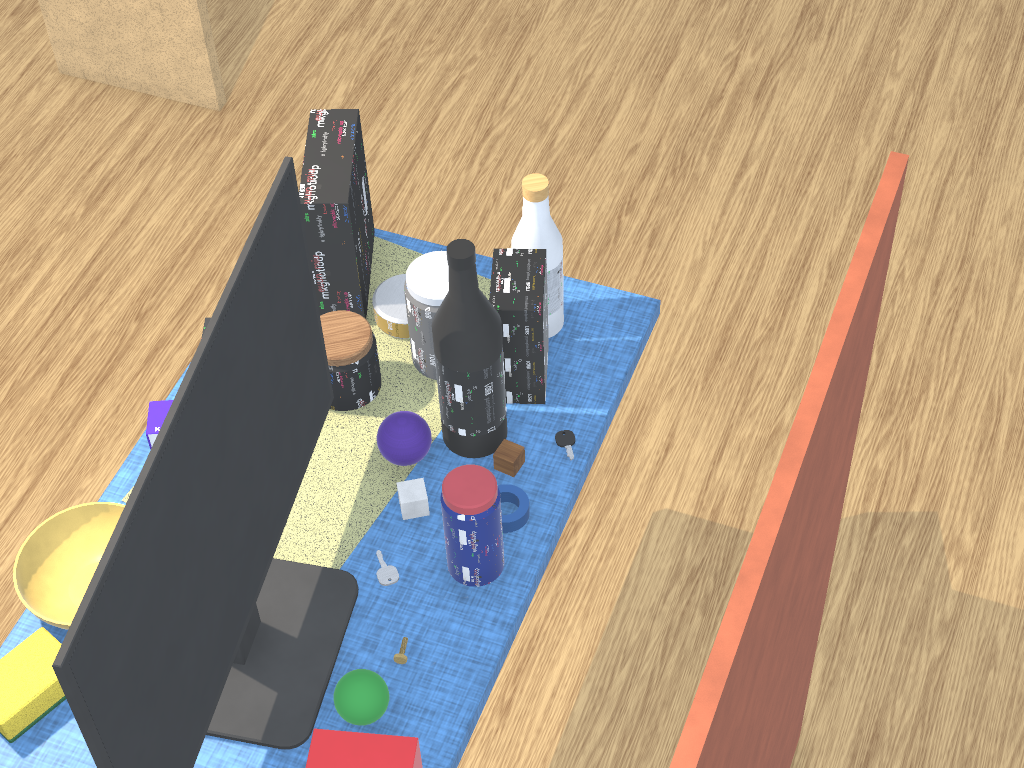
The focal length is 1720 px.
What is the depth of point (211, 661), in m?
1.661
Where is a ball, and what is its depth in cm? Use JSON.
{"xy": [404, 438], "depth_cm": 193.5}
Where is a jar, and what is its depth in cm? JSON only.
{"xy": [472, 525], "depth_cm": 177.7}
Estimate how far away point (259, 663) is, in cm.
180.3
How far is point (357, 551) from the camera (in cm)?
190.5
